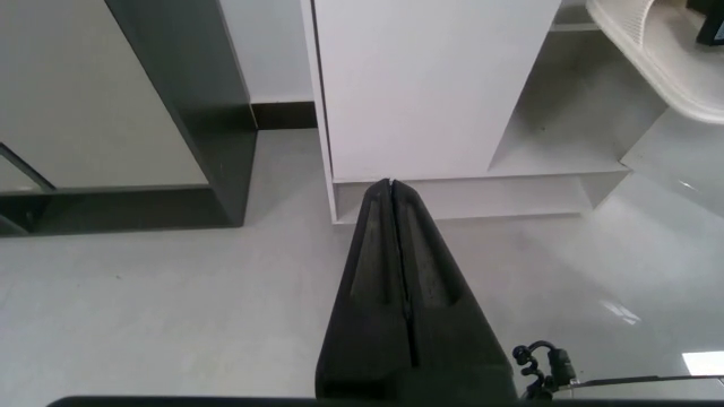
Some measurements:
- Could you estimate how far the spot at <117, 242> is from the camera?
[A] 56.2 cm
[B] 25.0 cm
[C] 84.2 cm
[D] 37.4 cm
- [A] 56.2 cm
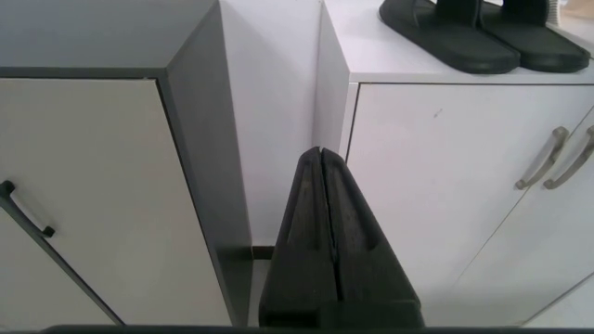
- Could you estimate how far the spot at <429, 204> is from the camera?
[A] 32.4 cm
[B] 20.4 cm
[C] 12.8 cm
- [A] 32.4 cm
